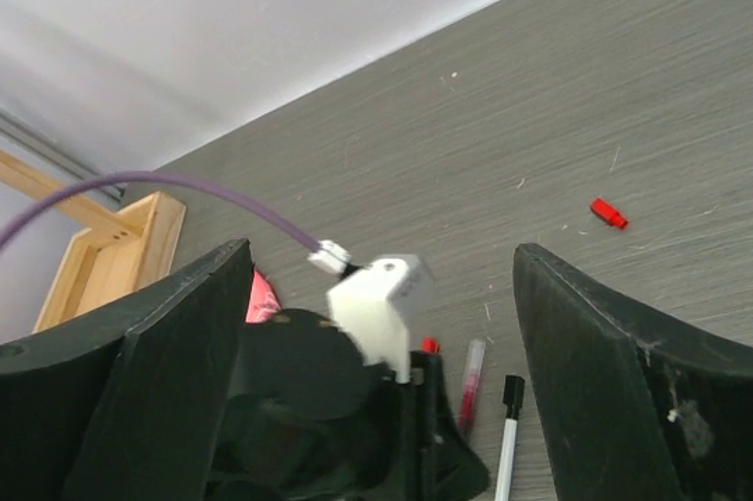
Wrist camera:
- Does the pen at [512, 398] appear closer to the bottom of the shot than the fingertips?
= Yes.
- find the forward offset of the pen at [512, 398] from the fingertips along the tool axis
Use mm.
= 68
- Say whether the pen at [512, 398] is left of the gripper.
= No.
